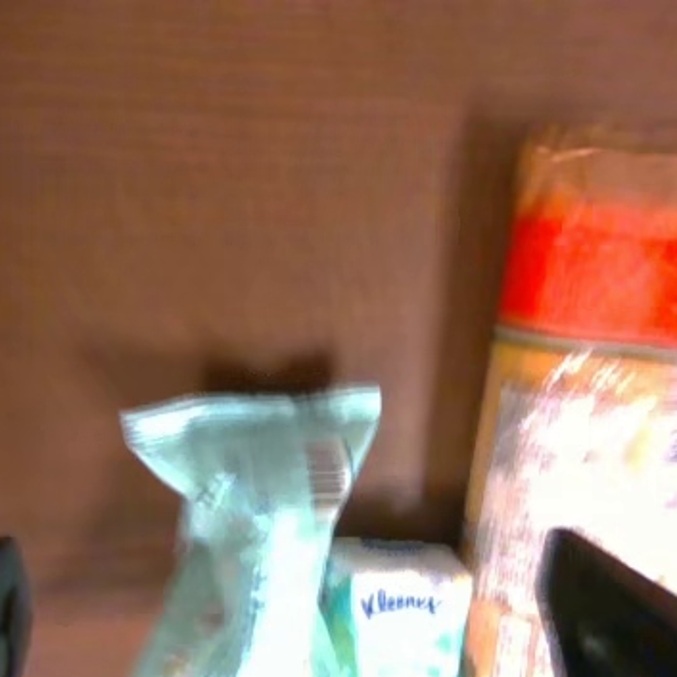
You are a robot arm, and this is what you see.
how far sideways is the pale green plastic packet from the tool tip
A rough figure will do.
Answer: Left: 9 mm
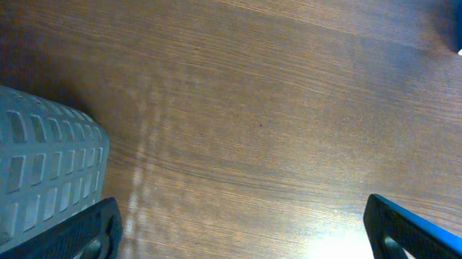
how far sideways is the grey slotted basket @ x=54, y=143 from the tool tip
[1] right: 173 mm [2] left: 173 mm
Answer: 2
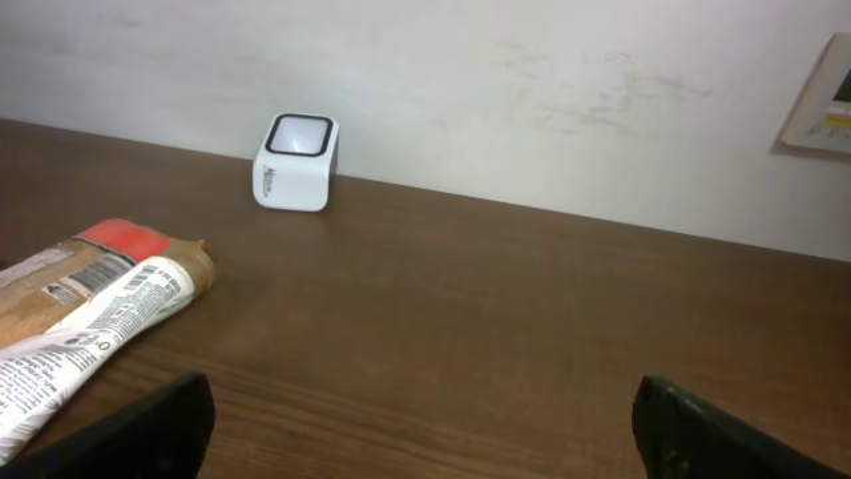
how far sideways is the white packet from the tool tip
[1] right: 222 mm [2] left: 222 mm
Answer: 2
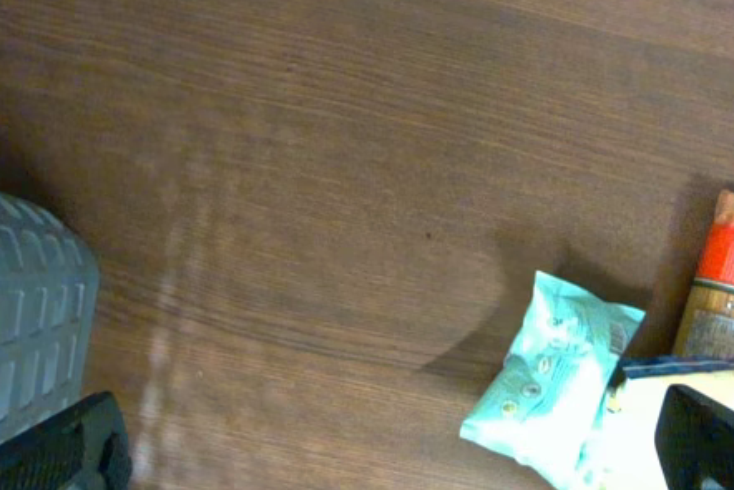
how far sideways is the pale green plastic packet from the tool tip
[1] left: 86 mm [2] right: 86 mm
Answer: 2
